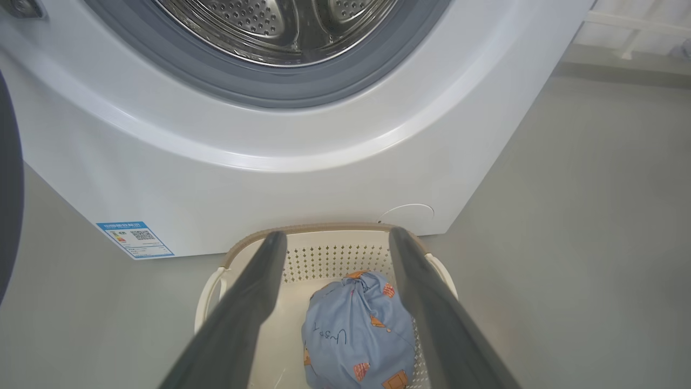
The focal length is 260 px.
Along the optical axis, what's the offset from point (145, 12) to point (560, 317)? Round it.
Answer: ~24cm.
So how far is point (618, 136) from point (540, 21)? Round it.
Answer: ~100cm.
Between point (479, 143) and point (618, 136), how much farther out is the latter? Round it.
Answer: ~53cm.
